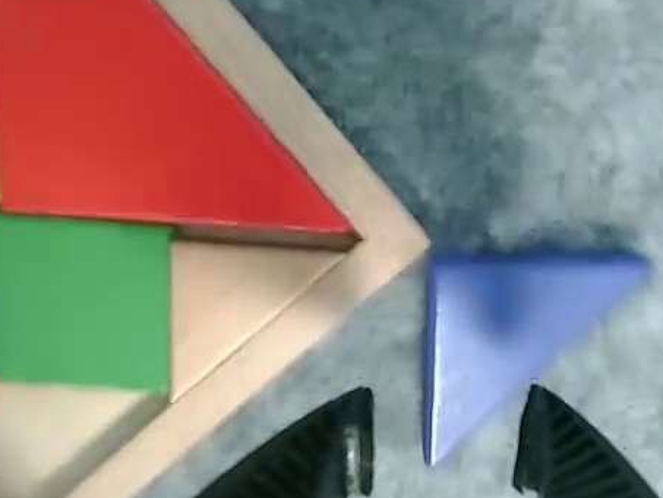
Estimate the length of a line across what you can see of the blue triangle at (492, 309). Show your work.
True size: about 3.5 cm
Edges: (441, 249), (543, 368)
Size in the image = sqrt((543 - 441)^2 + (368 - 249)^2) = 157 px
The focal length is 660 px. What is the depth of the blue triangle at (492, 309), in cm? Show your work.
Distance = focal length * true size / size in the image = 660 * 3.5 / 157 = 14.7 cm
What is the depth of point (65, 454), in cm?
14.8
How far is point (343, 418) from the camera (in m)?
0.114
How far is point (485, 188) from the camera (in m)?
0.140
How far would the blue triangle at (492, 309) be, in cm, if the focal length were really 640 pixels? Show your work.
Distance = focal length * true size / size in the image = 640 * 3.5 / 157 = 14.3 cm
